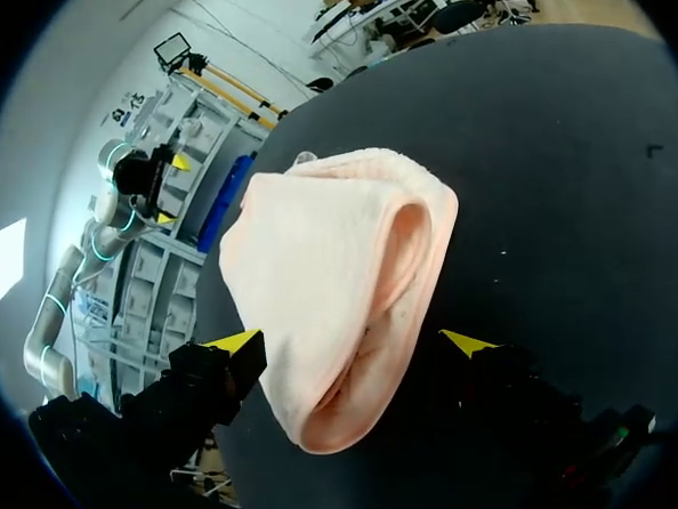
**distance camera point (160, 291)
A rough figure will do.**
167 cm

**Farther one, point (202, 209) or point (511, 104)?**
point (202, 209)

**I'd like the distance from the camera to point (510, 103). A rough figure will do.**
11 cm

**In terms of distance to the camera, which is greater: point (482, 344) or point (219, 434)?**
point (219, 434)

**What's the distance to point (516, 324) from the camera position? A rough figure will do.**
8 cm

